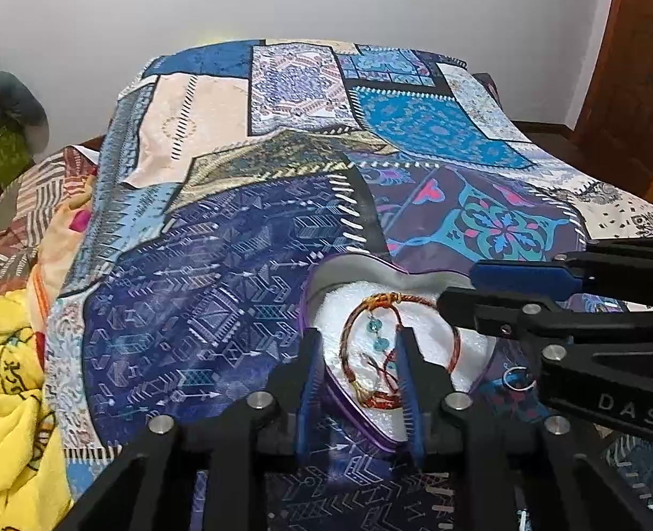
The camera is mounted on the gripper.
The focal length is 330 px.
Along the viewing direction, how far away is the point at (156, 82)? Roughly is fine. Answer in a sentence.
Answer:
It's about 45 centimeters away.
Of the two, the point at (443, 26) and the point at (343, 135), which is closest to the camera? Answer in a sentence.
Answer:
The point at (343, 135) is the nearer one.
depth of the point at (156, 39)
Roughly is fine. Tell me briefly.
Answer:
95 centimeters from the camera.
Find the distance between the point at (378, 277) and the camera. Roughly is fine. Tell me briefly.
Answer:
Close to 18 centimeters.
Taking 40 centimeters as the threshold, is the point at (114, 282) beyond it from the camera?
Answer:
no
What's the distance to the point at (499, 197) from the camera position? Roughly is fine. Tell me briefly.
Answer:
About 26 centimeters from the camera.
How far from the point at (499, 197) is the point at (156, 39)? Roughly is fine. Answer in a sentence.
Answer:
The distance is about 137 centimeters.
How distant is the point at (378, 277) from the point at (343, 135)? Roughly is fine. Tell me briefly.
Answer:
Roughly 28 centimeters in a straight line.
